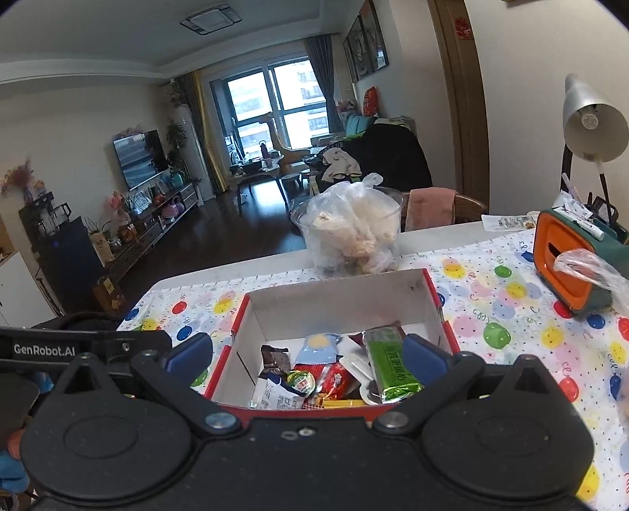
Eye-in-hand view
Which is closer to the camera if you compare the surface at [182, 208] and the surface at [223, 150]?

The surface at [182, 208].

In this picture, how far from the camera is the surface at [443, 149]?

1.96 m.

Please identify which of the surface at [186, 315] and the surface at [282, 174] is nearest the camera.

The surface at [186, 315].

For this image, determine the depth of the surface at [248, 207].

3.78 m.

Let me know whether the surface at [214, 69] is farther from the camera than 9 m. Return a boolean.

False

What is the direct line distance between the surface at [182, 208] and the surface at [443, 149]?

3.43 m.

